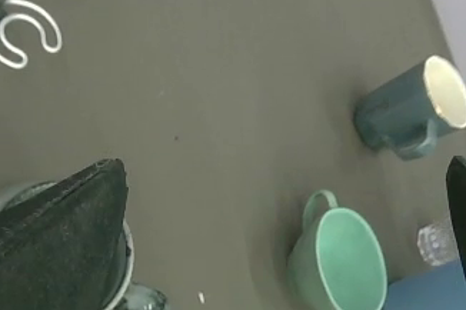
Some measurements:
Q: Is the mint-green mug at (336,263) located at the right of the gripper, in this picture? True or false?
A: True.
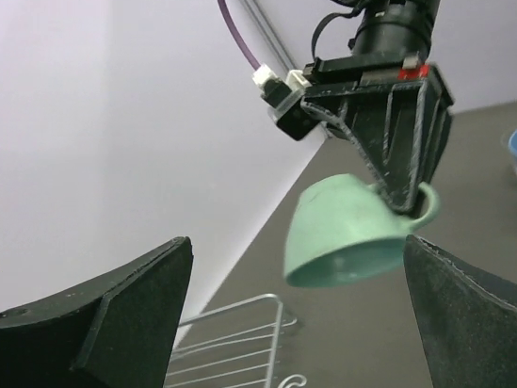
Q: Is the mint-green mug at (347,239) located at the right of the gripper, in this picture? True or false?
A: True.
